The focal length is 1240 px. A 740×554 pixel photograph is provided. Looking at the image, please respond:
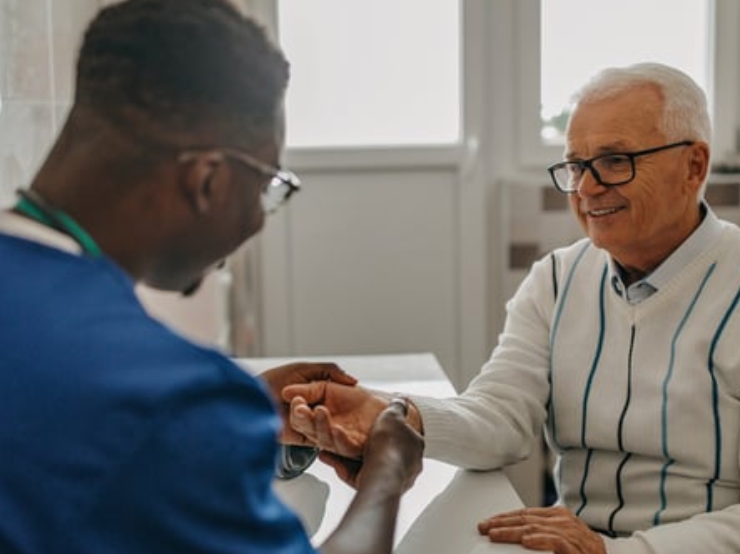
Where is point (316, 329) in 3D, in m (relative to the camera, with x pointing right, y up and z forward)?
(-0.16, -0.16, 3.66)

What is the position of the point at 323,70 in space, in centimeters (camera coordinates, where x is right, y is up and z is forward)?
(-14, 60, 363)

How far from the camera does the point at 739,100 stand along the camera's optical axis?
11.9 ft

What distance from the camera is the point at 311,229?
11.9ft

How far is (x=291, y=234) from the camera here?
3.61m

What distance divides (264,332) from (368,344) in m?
0.31

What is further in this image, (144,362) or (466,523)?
(466,523)

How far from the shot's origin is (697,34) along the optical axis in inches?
143

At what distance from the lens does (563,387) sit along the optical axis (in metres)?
1.79

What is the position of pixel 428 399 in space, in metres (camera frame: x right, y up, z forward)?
(0.08, -0.17, 1.75)

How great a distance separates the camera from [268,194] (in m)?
1.08

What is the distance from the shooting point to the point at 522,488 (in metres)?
3.69

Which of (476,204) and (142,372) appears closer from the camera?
(142,372)

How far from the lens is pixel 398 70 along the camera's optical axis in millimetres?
3645

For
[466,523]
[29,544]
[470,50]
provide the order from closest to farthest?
1. [29,544]
2. [466,523]
3. [470,50]

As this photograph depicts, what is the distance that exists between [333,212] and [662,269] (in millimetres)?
1974

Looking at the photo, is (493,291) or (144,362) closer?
(144,362)

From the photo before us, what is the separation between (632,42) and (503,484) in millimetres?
2280

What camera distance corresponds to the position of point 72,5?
267cm

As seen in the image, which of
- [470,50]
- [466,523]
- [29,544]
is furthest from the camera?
[470,50]

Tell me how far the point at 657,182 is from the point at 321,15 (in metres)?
2.06

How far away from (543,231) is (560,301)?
176 cm

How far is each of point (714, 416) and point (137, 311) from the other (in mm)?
965
